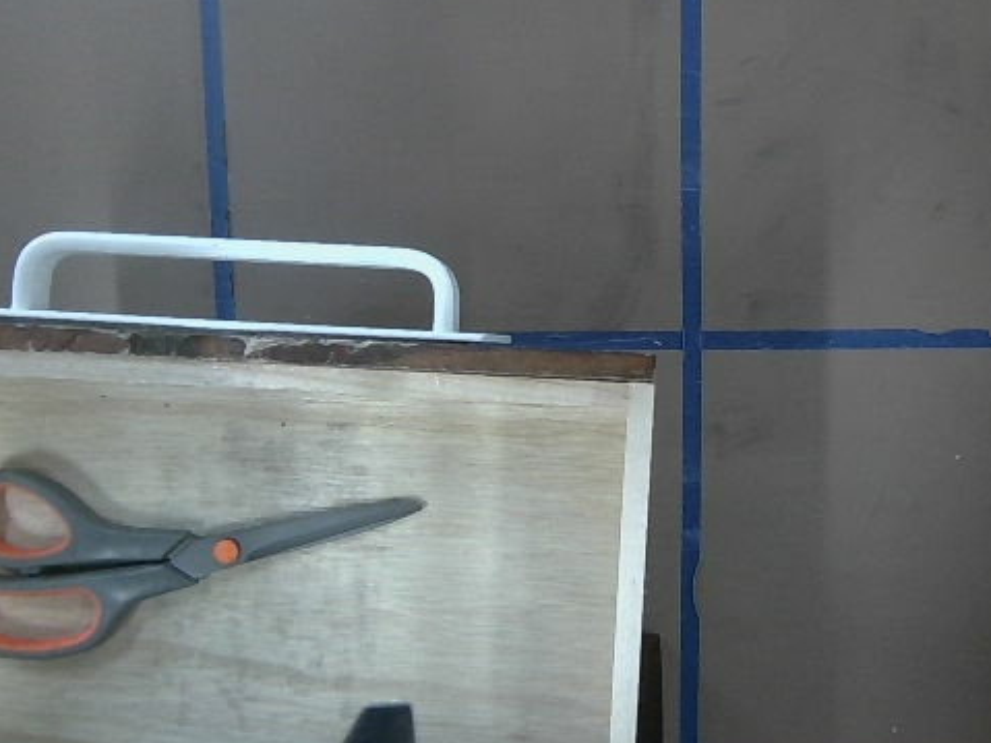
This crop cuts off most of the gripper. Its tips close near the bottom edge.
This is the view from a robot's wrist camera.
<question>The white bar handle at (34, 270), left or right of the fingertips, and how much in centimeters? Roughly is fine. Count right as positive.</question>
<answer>-24</answer>
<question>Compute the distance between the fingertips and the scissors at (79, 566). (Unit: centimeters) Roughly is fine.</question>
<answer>33</answer>
